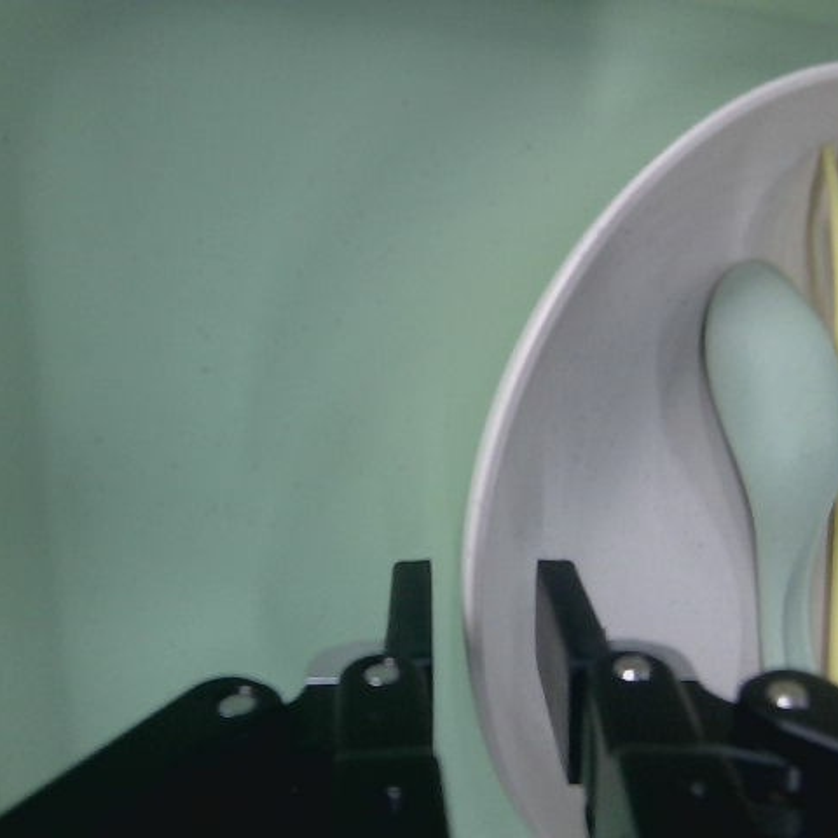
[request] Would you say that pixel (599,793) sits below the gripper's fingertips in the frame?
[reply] Yes
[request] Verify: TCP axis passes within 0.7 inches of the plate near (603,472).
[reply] No
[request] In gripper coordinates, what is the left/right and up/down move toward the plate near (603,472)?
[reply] Right by 1.0 inches; up by 0.9 inches
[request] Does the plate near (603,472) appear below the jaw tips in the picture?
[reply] No
